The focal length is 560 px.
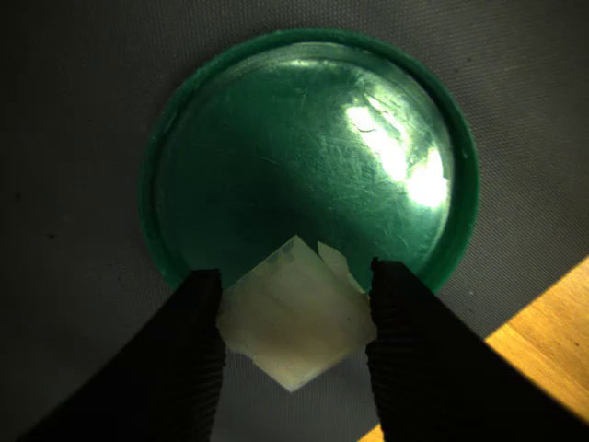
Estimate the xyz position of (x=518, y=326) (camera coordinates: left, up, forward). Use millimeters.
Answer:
(-70, -33, 177)

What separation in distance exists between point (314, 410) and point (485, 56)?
0.124 metres

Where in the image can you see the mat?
[74,110]

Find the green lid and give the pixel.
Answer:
[303,166]

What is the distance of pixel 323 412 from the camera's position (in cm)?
19.1

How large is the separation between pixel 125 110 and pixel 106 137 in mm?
10

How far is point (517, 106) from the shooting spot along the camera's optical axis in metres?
0.153

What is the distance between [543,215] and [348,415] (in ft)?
0.299

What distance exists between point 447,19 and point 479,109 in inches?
1.01

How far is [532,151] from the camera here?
0.159 meters

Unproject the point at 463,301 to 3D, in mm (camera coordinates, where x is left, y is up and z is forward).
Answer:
(-54, -26, 179)

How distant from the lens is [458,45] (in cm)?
14.7

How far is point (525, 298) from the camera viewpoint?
179 mm

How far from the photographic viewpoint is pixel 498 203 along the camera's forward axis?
165 millimetres

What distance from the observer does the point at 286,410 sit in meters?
0.191

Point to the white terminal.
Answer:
(296, 323)

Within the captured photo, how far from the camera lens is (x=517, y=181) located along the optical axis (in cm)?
16.3
